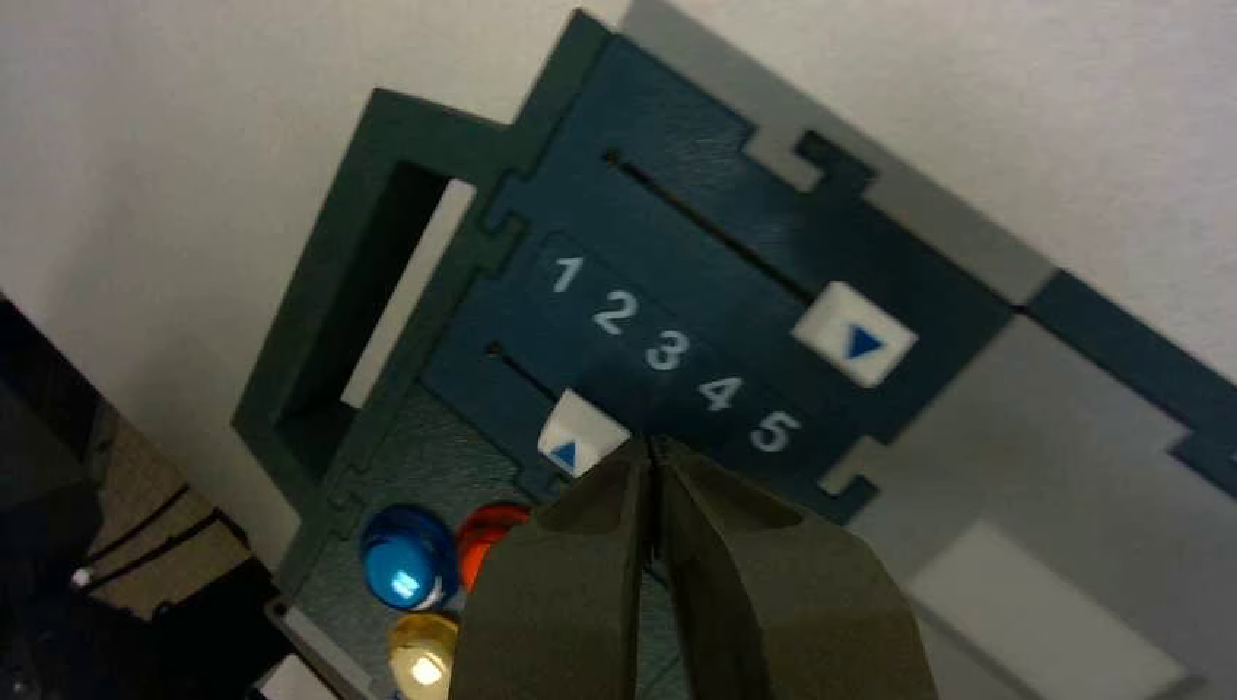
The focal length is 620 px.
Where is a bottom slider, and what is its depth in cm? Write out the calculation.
Pixel: (581, 436)
Edges: (558, 467), (599, 410)
Size in the image = sqrt((599 - 558)^2 + (467 - 410)^2) = 70 px
Actual size: about 1.7 cm
Depth = focal length * actual size / size in the image = 620 * 1.7 / 70 = 15.1 cm
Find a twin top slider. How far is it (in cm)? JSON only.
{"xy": [855, 336], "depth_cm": 11.5}
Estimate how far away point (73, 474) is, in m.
0.223
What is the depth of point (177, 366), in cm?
32.1
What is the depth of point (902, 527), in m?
0.136
